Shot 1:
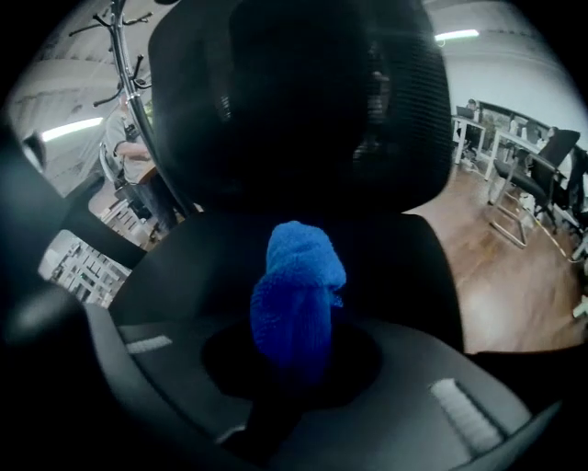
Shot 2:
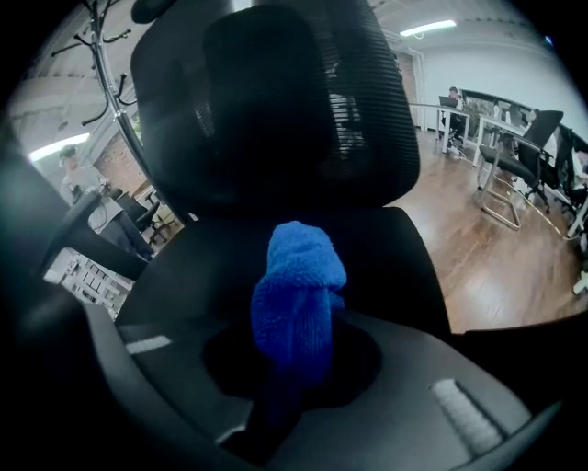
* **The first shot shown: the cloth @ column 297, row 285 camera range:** 7.0 cm.
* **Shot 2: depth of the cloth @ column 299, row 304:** 6.8 cm.
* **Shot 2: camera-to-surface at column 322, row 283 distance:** 7.1 cm.
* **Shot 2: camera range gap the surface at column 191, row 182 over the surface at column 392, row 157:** 7.8 cm.
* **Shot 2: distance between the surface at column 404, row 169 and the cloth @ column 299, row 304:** 19.2 cm.
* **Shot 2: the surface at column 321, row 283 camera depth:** 7.1 cm.
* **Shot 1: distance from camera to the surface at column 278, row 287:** 7.1 cm.
